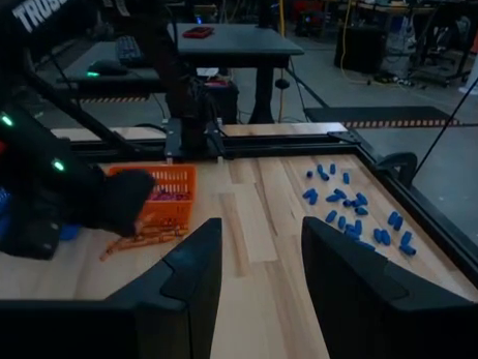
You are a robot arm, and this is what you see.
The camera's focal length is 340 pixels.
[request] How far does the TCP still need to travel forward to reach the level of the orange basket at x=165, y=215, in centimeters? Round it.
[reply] Approx. 37 cm.
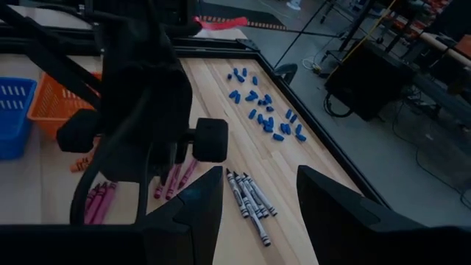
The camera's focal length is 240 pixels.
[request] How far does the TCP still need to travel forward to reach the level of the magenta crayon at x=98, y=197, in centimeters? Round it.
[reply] Approx. 17 cm.
